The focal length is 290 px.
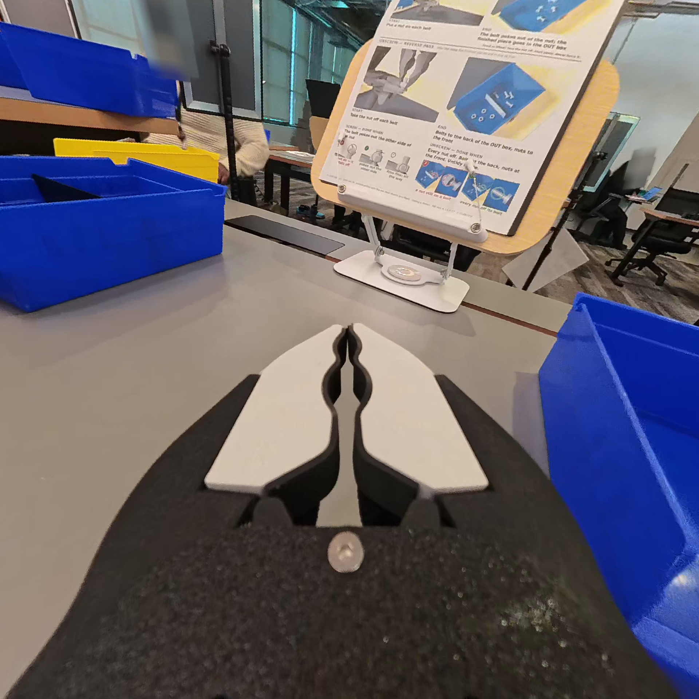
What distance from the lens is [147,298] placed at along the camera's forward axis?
35.6cm

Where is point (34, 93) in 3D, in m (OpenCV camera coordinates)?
(-0.624, -0.506, 0.581)

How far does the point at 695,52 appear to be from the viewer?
3.98m

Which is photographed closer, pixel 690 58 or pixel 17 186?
pixel 17 186

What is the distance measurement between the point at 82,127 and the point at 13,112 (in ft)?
0.42

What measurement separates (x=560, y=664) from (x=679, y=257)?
7575 mm

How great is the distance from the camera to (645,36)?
13.520 feet

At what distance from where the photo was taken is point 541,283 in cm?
209.1

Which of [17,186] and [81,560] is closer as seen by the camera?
[81,560]

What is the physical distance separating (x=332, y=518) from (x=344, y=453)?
0.163ft

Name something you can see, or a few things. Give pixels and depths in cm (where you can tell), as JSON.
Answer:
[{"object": "shelf bin", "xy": [87, 75], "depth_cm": 57.2}, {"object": "yellow bin", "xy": [151, 155]}, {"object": "white stand", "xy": [401, 276], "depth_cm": 51.9}, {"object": "person", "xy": [242, 147]}, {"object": "table", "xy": [151, 359], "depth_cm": 27.7}, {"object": "black divider", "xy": [58, 190], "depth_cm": 38.4}]

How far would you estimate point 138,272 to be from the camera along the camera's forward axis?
0.38m

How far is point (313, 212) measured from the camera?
3.21m

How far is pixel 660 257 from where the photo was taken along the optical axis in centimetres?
478.7

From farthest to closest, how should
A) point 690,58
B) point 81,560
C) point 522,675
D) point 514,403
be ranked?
point 690,58
point 514,403
point 81,560
point 522,675

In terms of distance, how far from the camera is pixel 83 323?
0.994 feet

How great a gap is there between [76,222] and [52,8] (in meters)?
1.84

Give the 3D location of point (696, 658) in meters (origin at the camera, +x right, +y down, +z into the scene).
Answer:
(0.144, 0.128, 0.121)
